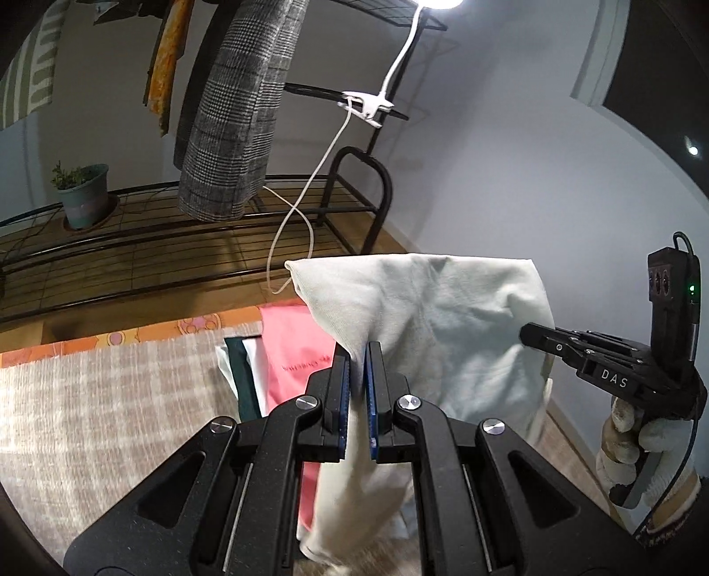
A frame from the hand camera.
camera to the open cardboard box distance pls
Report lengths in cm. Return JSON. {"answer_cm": null}
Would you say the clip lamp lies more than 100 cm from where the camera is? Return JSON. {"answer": false}
